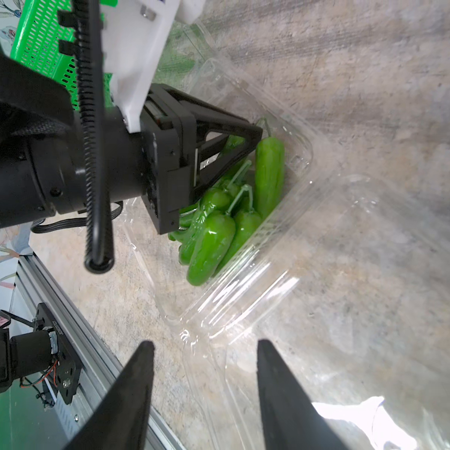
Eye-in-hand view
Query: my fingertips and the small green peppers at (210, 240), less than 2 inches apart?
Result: no
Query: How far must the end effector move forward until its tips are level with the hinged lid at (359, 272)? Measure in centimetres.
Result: 7 centimetres
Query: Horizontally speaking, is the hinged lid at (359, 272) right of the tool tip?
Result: yes
